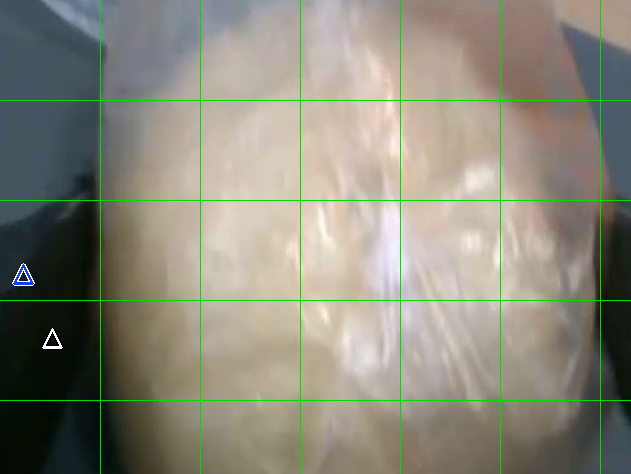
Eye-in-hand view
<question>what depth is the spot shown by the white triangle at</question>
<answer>100 millimetres</answer>
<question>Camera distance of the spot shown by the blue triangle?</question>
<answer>93 millimetres</answer>
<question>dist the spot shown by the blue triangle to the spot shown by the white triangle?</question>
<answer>11 millimetres</answer>
